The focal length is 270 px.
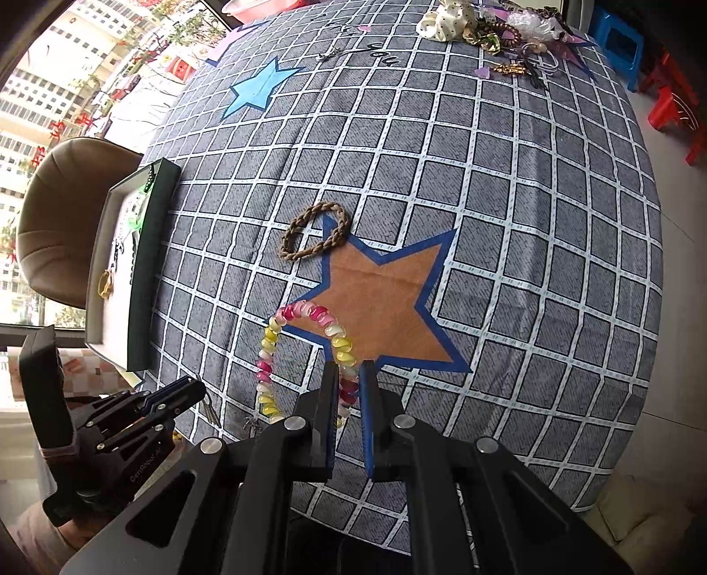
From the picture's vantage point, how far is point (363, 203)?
212 mm

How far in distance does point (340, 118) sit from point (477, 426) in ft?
0.98

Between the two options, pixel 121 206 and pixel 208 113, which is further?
pixel 121 206

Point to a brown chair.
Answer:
(66, 212)

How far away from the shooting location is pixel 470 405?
0.17 meters

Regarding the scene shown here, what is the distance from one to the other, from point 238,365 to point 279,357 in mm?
47

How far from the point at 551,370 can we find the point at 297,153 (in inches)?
11.48

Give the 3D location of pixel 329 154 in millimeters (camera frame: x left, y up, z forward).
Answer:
(16, 138, 228)

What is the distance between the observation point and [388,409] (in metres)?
0.09

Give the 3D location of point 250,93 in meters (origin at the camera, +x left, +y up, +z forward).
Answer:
(0.132, 0.287, 0.278)

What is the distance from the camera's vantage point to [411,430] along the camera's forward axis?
7.2 centimetres

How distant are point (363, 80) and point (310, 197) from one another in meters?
0.16

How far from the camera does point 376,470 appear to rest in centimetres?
6.4

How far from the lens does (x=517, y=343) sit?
168 mm

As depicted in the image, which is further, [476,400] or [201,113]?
[201,113]

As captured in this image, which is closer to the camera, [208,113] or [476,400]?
[476,400]

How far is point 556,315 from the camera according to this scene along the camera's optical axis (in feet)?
0.52

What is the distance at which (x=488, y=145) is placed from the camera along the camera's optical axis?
182 mm
